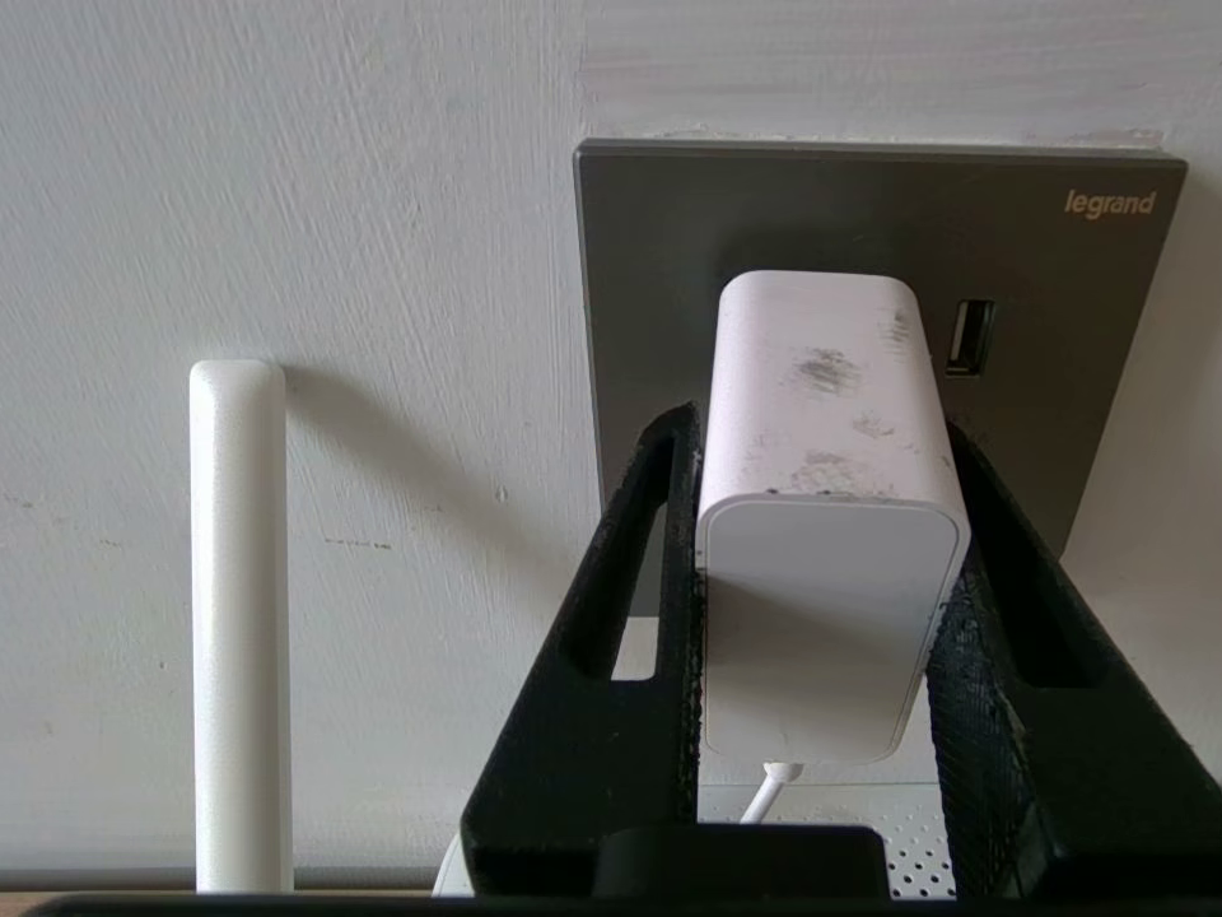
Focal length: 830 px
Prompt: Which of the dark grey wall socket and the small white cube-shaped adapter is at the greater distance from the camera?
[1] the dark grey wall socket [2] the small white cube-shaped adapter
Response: [1] the dark grey wall socket

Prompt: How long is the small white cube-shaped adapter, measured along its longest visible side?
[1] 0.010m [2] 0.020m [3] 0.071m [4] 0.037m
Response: [3] 0.071m

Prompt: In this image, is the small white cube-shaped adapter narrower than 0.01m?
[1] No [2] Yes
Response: [1] No

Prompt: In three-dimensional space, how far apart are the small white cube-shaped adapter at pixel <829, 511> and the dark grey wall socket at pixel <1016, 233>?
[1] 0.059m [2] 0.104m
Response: [1] 0.059m

